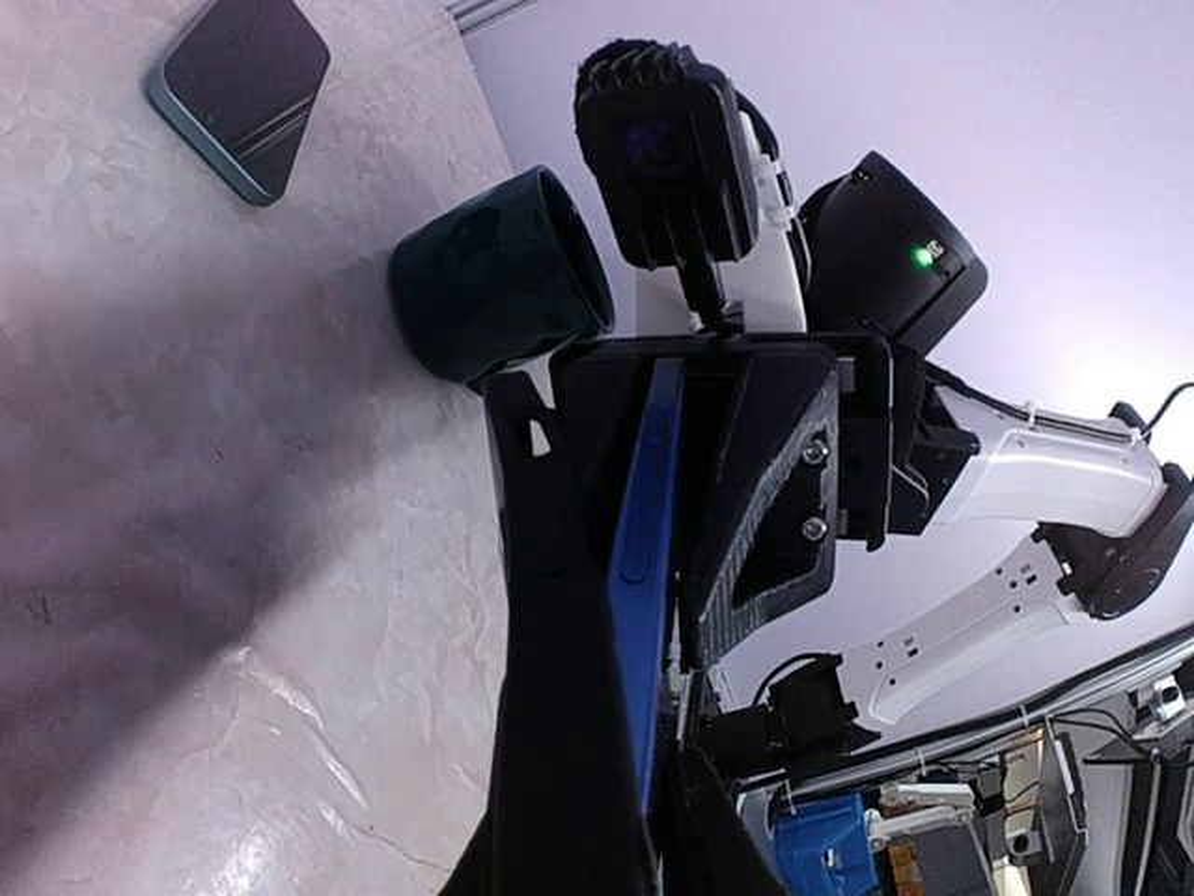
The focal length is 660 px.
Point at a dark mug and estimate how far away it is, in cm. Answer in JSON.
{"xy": [499, 284], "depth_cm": 27.7}
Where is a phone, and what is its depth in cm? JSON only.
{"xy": [237, 83], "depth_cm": 19.7}
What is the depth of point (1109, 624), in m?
0.641
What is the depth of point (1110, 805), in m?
3.033
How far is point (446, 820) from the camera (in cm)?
20.2
